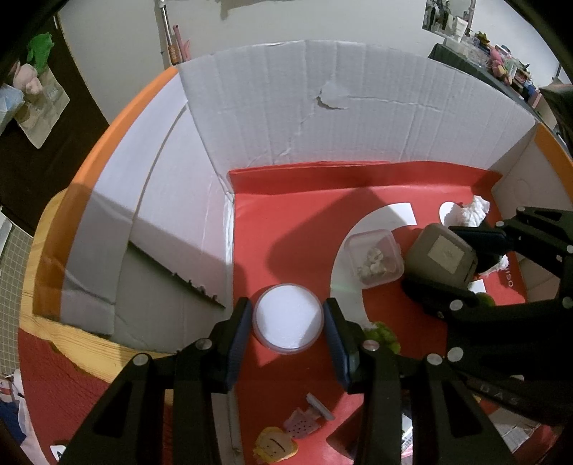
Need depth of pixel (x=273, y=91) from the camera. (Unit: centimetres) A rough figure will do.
10cm.
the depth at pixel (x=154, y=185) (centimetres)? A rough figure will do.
8cm.
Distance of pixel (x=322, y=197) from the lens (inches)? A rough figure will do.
7in.
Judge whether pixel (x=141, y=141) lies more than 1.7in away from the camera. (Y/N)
Y.
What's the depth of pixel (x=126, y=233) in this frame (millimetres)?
62mm.
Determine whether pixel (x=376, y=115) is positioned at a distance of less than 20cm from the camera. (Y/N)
Y.
